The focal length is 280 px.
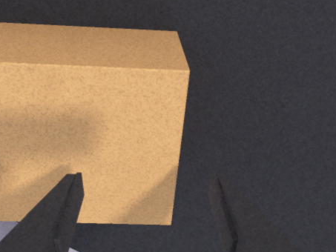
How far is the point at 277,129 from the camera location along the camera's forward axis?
244mm

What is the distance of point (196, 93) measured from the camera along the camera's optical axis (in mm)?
222

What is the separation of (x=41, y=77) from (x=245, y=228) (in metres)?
0.106

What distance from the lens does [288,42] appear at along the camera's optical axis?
20.4 cm

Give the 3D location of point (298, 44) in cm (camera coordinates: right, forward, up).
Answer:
(9.3, 20.5, 5.9)

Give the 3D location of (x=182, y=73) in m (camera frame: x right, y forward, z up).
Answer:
(0.007, 0.131, 0.024)

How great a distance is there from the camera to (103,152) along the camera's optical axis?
6.01 inches

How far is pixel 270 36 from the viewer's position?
0.201 meters

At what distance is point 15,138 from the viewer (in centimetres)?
14.5

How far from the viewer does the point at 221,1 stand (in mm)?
187

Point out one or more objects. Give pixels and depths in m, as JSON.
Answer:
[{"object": "box", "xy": [49, 119], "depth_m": 0.140}]

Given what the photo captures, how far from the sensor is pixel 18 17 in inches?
7.24
